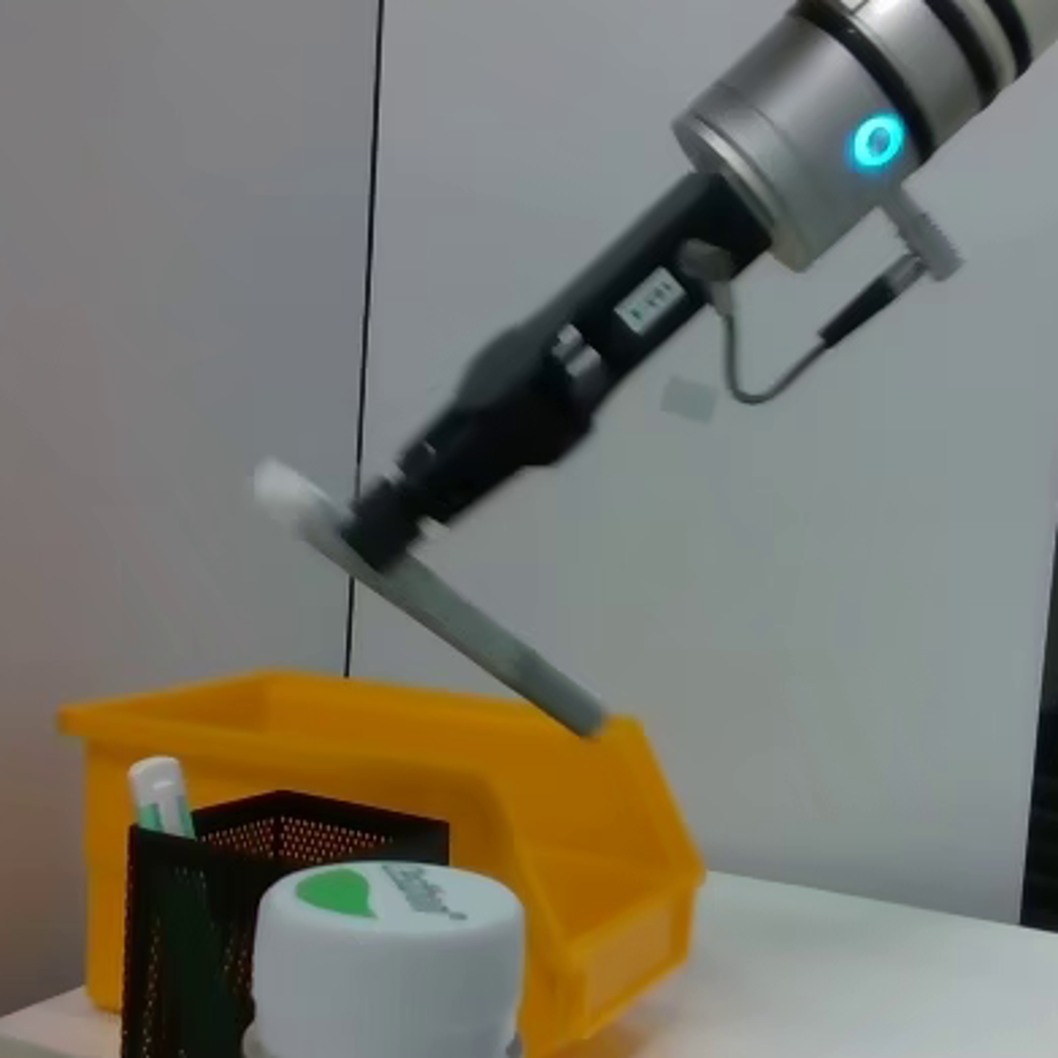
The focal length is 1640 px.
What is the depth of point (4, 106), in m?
0.663
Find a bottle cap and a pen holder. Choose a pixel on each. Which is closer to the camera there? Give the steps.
Bottle cap: pixel (388, 964), depth ≈ 18.4 cm
Pen holder: pixel (196, 891), depth ≈ 47.8 cm
Comparison: 18.4 < 47.8
Answer: bottle cap
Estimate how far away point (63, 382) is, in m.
0.707
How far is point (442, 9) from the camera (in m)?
0.924
